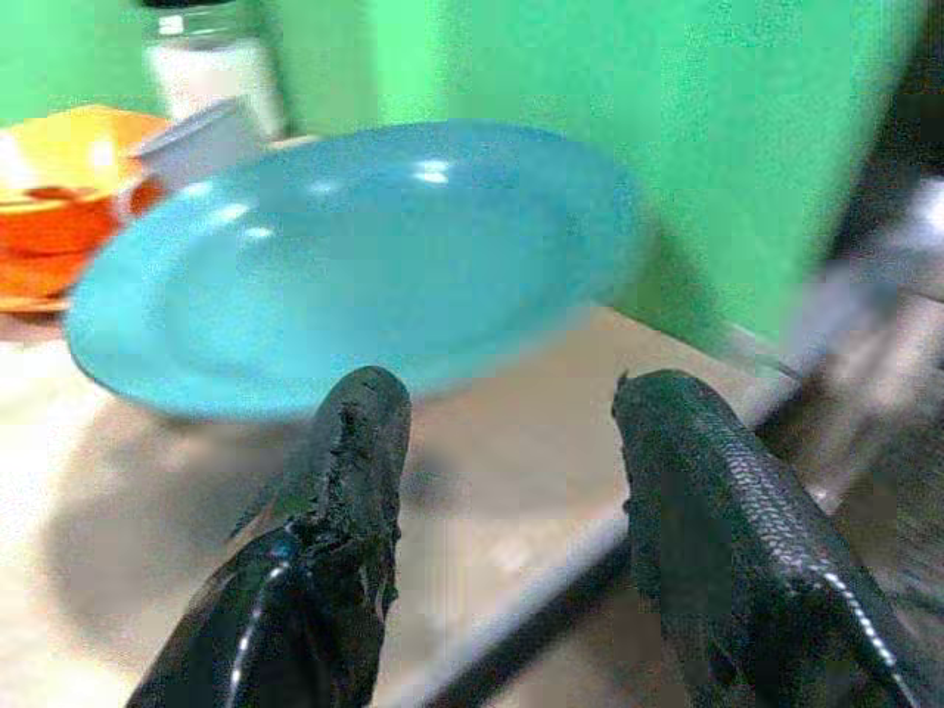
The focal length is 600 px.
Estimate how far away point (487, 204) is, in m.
0.280
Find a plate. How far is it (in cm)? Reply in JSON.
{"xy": [214, 295], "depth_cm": 25.5}
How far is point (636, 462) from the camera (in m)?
0.087
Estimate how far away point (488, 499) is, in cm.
24.3
